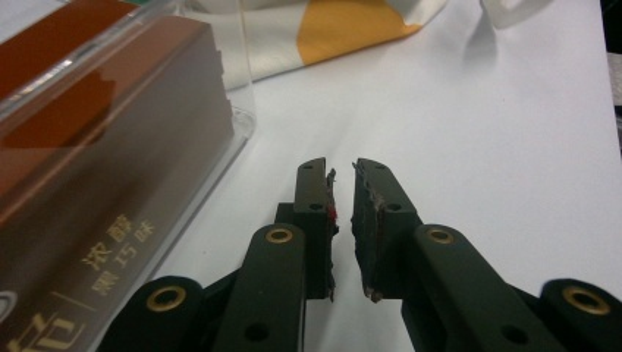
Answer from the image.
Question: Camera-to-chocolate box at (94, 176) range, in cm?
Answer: About 7.9 cm.

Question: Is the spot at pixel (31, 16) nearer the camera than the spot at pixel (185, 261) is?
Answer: No.

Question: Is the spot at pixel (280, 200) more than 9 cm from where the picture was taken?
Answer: Yes.

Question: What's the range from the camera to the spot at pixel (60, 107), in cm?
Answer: About 7.8 cm.

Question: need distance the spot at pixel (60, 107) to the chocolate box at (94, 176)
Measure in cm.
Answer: About 1.9 cm.

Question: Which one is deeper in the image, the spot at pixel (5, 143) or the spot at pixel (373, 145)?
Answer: The spot at pixel (373, 145).

